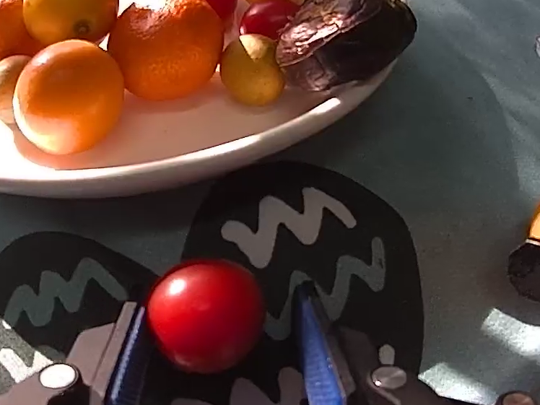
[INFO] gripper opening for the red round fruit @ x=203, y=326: 1.2 in
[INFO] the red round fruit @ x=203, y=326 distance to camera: 4.0 in
